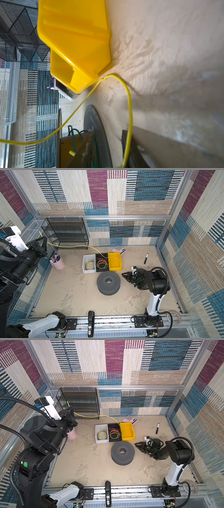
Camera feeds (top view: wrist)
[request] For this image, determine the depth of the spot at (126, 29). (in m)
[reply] ~0.095 m
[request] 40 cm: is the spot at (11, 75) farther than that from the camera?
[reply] yep
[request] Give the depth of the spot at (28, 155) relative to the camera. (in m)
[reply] ~0.626 m
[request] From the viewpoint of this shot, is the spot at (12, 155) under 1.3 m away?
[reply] yep
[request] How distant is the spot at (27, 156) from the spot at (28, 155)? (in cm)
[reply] ~0.7 cm
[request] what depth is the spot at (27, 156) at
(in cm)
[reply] ~62.3 cm
